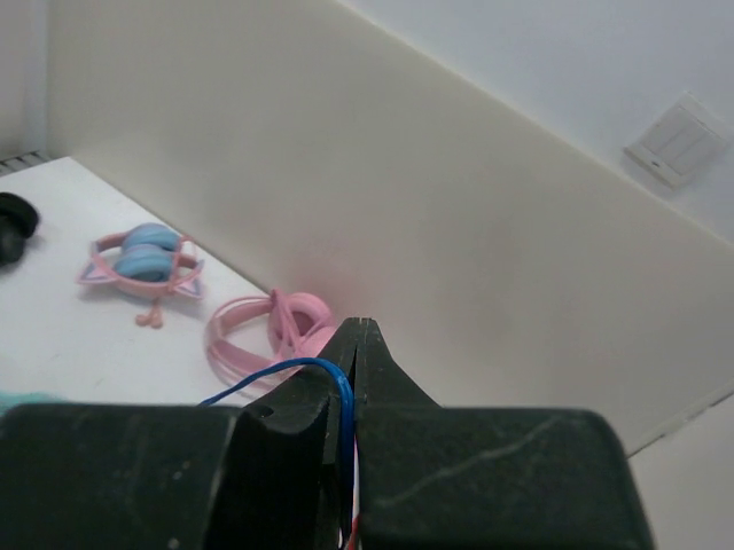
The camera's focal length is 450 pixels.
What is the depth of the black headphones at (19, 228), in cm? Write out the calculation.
Actual span ≈ 8.8 cm
Opposite edges: (19, 197), (19, 259)
Span in the image = 259 - 197 = 62 px
Distance = focal length · actual span / span in the image = 450 · 8.8 / 62 = 63.9 cm
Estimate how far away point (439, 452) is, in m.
0.03
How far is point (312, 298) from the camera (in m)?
0.76
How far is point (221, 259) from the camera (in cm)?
84.6
